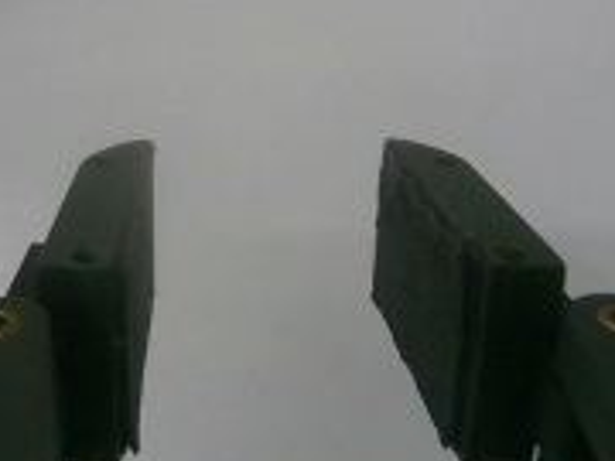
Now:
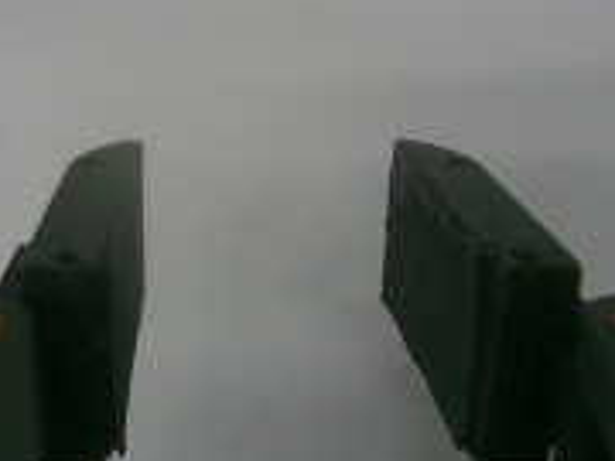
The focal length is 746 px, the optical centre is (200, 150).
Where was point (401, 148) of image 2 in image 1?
on the gripper
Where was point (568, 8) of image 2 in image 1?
[546, 223]
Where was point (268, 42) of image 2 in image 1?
[296, 228]
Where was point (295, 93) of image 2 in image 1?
[322, 278]
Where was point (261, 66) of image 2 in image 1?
[291, 250]
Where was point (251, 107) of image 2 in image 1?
[284, 287]
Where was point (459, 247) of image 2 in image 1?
on the gripper
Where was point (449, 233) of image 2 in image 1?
on the gripper
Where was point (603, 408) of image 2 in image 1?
on the gripper
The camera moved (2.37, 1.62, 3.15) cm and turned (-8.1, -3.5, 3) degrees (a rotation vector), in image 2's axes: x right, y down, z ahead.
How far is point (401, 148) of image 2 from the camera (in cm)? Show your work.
Match in image 1: it moves with the camera, so can't triangulate
Estimated depth: about 9.6 cm
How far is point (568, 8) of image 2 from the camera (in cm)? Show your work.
Match in image 1: (546, 223)
Lens distortion: small
Corrected for the turn = (546, 223) rotated by (8.1, 3.5, -3) degrees = (603, 98)
Shift in y = 98 - 8 = 90 px
Pixels from centre = 98 - 150 = -52 px
Depth = (focal length * move down - pixels from centre * move ahead) / shift = (746 * 1.62 - (-52) * 3.15) / 90 = (1208.52 - (-163.8)) / 90 = 1372.32 / 90 = 15.2 cm
